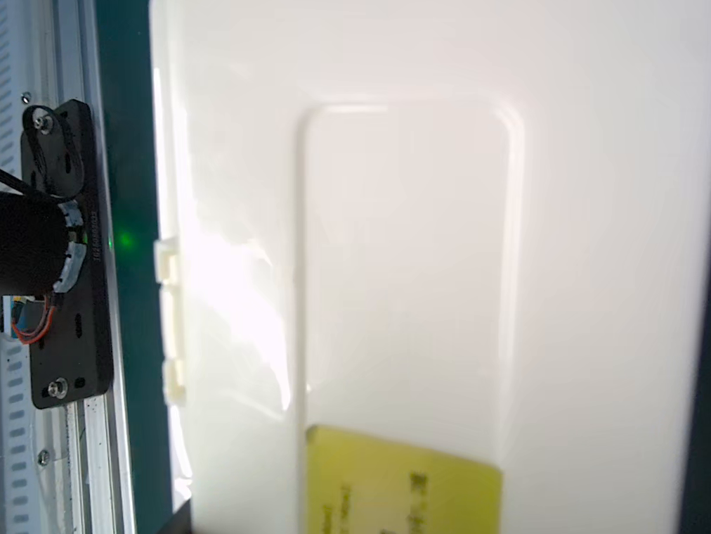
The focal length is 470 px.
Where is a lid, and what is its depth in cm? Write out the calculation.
Location: (441, 84)
Edges: (163, 289), (705, 286)
Apparent size = sqrt((705 - 163)**2 + (289 - 286)**2) = 542 px
Actual size ~ 7.5 cm
Distance = focal length * actual size / apparent size = 470 * 7.5 / 542 = 6.5 cm
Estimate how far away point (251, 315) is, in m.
0.071
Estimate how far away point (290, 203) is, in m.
0.068
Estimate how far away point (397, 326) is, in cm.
6.6
